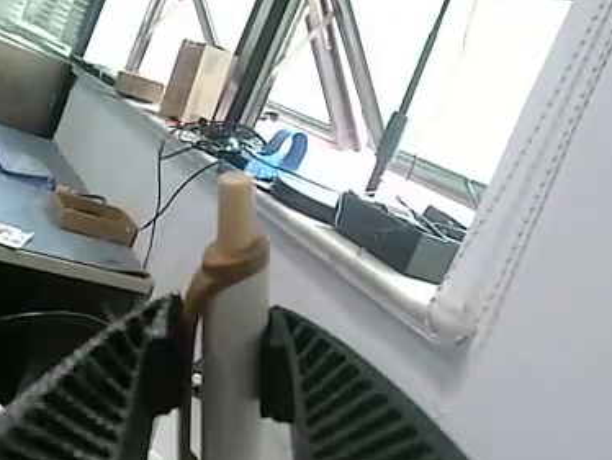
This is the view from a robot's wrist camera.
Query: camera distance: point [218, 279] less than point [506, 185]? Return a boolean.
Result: True
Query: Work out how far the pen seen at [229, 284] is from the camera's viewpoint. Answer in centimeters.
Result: Looks like 12.0 centimeters.
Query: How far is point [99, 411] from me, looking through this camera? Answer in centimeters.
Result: Roughly 9.7 centimeters from the viewpoint.
